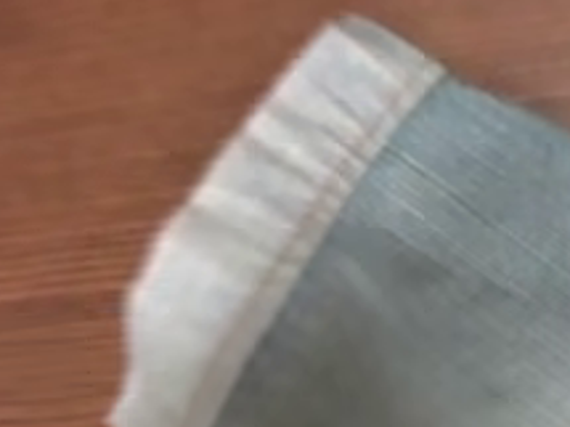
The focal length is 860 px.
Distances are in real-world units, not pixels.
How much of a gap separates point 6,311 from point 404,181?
135 millimetres

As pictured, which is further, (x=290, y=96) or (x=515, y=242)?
(x=290, y=96)

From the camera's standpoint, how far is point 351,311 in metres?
0.267

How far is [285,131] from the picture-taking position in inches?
10.96

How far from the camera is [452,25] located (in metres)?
0.264

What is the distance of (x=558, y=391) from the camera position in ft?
0.801

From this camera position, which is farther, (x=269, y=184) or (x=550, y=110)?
(x=269, y=184)

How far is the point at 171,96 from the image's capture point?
0.291m

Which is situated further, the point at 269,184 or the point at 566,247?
the point at 269,184

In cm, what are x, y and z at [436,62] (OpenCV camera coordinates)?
(4.6, -4.6, 26.4)

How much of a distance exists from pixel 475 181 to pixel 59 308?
138 mm

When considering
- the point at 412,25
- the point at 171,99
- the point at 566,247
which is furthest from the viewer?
the point at 171,99

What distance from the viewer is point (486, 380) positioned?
252 millimetres

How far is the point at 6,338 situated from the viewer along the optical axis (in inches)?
11.93

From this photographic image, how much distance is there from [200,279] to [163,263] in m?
0.013

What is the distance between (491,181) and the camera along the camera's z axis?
0.839ft

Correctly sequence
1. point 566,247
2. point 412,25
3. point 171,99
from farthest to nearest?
point 171,99 > point 412,25 > point 566,247

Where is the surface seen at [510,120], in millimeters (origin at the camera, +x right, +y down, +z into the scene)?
(67, -29, 256)

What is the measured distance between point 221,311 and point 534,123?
113 millimetres

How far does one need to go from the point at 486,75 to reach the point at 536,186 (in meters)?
0.037

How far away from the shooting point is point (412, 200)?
263 millimetres

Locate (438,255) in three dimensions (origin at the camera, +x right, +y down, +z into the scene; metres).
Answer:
(0.046, 0.013, 0.259)
